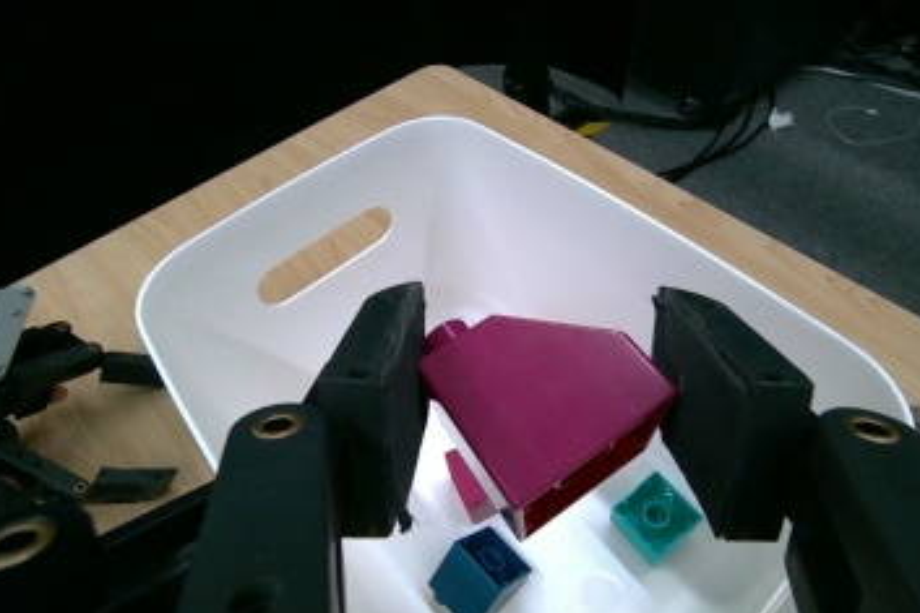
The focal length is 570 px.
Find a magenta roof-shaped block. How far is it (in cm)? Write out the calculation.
Location: (543, 392)
Endpoints: (478, 322), (598, 483)
Apparent span = √((598 - 478)² + (483 - 322)²) = 201 px
Actual span ≈ 3.5 cm
Distance = focal length · actual span / apparent span = 570 · 3.5 / 201 = 9.9 cm
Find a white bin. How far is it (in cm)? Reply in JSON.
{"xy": [201, 280], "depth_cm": 26.1}
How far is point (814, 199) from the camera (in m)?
1.377
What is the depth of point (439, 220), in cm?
33.7
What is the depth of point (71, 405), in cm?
38.1
